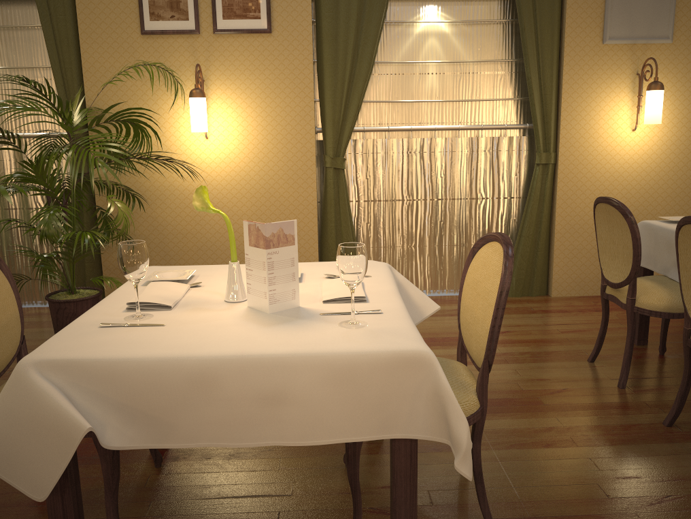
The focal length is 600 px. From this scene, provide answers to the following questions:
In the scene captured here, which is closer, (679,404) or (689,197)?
(679,404)

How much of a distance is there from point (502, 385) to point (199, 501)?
1659 mm

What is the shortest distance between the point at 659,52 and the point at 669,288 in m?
2.28

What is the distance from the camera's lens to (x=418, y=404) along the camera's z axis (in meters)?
1.54

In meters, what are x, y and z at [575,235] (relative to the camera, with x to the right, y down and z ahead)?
(1.79, -0.19, 4.70)

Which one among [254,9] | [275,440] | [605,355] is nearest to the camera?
[275,440]

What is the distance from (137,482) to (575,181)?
3.74 metres

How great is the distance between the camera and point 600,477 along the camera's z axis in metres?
2.27

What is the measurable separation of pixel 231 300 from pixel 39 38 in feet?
11.9

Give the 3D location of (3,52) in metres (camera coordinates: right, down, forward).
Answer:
(-2.55, -1.54, 4.49)

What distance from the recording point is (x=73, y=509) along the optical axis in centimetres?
160

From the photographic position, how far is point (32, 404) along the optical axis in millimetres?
1426

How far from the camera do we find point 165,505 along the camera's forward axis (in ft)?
7.06

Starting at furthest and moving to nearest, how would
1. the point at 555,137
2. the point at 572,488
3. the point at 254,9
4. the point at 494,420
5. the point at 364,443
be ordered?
the point at 555,137, the point at 254,9, the point at 494,420, the point at 364,443, the point at 572,488

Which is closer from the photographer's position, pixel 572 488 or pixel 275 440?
pixel 275 440

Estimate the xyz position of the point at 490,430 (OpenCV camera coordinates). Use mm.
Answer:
(637, 750, 2645)

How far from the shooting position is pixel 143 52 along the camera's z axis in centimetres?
431

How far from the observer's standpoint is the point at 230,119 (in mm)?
4423

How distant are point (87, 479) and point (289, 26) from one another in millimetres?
3251

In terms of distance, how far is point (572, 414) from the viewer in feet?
9.14

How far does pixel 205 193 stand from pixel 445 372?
0.99 m

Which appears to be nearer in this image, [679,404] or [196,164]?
[679,404]

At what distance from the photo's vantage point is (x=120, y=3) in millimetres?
4239
